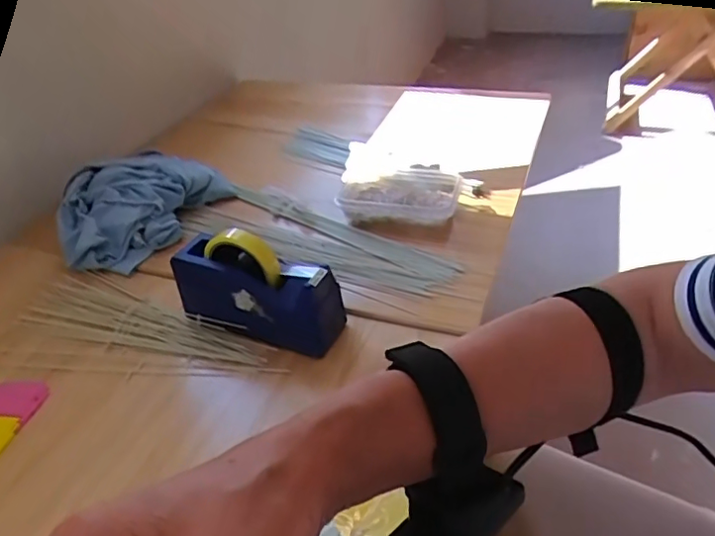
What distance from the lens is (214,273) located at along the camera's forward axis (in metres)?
0.648

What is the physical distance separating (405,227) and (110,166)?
0.519 metres

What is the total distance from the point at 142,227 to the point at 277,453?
2.366 ft

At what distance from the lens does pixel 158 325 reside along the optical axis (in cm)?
70.6

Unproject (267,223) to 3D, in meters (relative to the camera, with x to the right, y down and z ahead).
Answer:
(-0.144, -0.073, 0.900)

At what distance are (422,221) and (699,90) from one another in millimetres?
1749

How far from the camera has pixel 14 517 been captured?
1.695 ft

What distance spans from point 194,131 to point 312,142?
351mm

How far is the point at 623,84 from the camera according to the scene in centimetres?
196.4

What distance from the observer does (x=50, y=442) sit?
22.99 inches

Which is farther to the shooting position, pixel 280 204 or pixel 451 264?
pixel 280 204

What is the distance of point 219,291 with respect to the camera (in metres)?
0.660

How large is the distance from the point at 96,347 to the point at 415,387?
0.569 metres

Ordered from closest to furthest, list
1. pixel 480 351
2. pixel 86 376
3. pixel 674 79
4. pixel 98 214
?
pixel 480 351, pixel 86 376, pixel 98 214, pixel 674 79

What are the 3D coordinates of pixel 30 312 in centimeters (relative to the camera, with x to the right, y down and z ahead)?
(-43.9, 5.9, 74.9)

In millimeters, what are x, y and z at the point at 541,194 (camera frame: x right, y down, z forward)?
(576, -231, 1750)

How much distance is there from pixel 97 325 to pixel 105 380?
3.83 inches

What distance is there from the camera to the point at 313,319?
630mm

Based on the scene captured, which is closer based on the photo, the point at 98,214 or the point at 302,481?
the point at 302,481

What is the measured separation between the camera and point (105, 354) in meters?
0.679

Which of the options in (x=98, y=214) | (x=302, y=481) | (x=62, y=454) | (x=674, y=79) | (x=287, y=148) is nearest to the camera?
(x=302, y=481)

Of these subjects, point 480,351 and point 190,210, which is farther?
point 190,210

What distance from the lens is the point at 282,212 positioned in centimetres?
91.1
